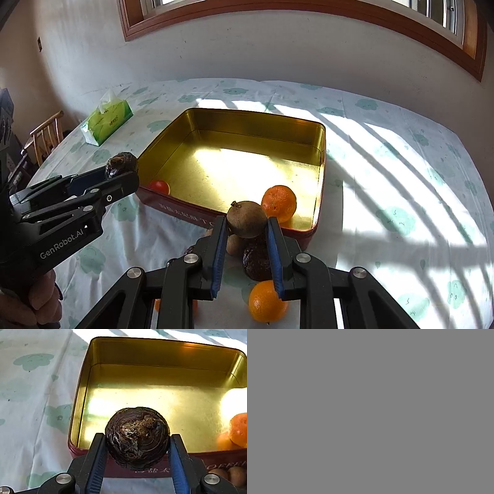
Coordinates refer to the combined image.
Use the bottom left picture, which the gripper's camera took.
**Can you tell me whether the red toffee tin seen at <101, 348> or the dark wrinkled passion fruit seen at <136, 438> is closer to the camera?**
the dark wrinkled passion fruit

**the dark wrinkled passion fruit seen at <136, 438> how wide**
35 mm

